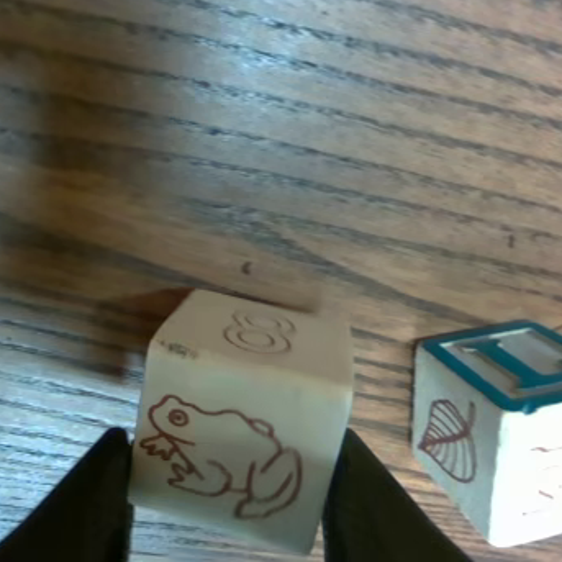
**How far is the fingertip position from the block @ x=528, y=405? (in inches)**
2.2

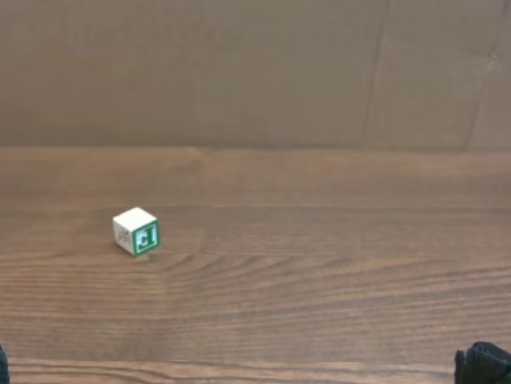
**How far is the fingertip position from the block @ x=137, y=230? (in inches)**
11.9

